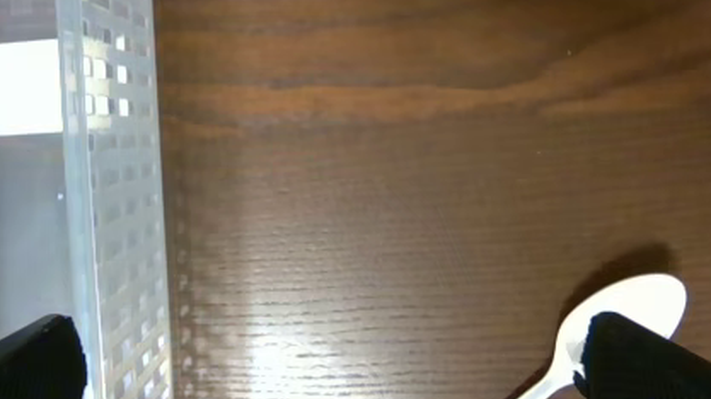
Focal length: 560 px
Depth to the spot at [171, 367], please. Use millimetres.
278
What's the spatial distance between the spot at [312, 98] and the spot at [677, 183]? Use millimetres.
170
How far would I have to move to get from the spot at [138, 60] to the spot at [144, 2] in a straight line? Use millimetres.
29
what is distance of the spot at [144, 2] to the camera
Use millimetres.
244
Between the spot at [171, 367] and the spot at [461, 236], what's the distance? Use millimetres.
157
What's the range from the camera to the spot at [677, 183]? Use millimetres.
257
